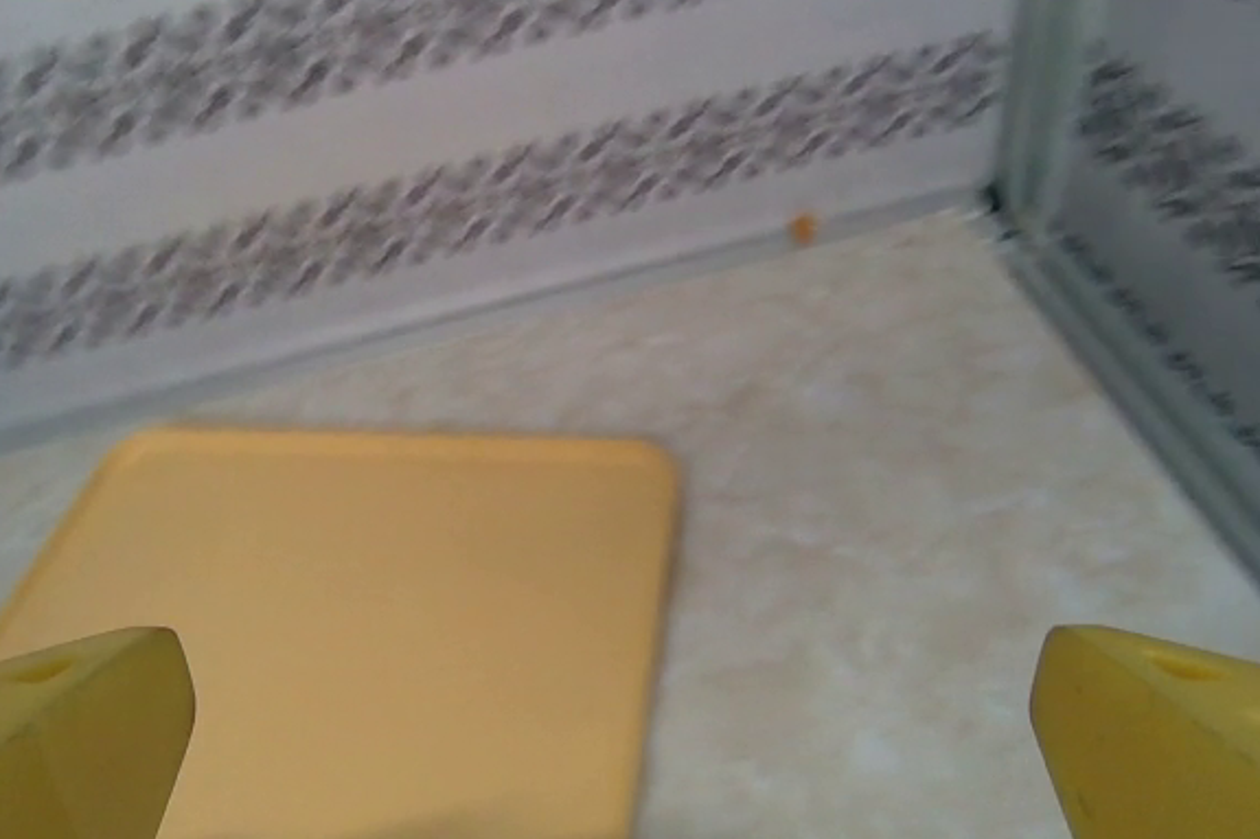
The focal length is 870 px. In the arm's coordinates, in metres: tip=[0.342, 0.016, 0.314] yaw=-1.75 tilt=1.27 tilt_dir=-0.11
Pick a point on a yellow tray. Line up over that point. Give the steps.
Yellow tray: pixel (415, 621)
Where the gripper would land: below the picture
Error right in the picture ≈ -0.162 m
Error up in the picture ≈ 0.180 m
Picture right, in the arm's axes = (cos(yaw), sin(yaw)) = (cos(-1.75), sin(-1.75)) = (-0.178, -0.984)
Picture up, in the arm's axes = (-sin(yaw), cos(yaw)) = (0.984, -0.178)
Move = error right · picture right + error up · picture up = -0.162 · (-0.178, -0.984) + 0.180 · (0.984, -0.178) = (0.206, 0.127) m
Goal = tip + move = (0.342, 0.016) + (0.206, 0.127) = (0.548, 0.143) m
Distance to move = √(0.206² + 0.127²) = 0.242 m
Lined up already (within 0.02 m)? 0.242 ≥ 0.02, so no
